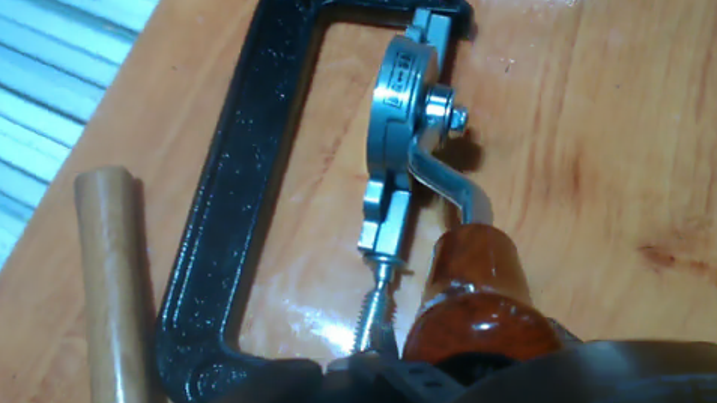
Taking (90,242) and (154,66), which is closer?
(90,242)

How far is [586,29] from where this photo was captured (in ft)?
1.38

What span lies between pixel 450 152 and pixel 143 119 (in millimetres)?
196

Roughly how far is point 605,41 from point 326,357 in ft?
0.83

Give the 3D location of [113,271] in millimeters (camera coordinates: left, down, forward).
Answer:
(137, 39, 379)

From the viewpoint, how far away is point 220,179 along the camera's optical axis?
401mm

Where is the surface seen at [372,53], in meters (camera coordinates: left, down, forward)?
(-0.009, -0.095, 0.431)

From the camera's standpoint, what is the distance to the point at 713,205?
0.38m

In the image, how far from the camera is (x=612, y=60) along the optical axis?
41.4 cm

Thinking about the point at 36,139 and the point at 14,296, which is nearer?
the point at 14,296

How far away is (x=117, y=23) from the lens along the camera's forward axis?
1.505 ft

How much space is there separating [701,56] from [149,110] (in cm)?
34.2

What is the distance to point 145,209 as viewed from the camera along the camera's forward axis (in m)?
0.41

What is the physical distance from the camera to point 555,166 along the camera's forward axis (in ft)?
1.31

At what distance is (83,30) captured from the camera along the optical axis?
0.46 meters

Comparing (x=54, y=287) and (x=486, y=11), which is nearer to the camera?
(x=54, y=287)

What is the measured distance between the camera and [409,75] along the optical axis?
33.1 centimetres

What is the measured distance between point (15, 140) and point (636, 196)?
15.17 inches

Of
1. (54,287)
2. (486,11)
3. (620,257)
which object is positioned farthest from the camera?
(486,11)

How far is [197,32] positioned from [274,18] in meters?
0.06

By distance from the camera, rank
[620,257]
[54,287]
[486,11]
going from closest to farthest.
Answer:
[620,257] < [54,287] < [486,11]

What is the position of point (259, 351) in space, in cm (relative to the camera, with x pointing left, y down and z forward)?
(5.6, 8.4, 38.3)

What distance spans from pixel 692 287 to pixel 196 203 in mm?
278
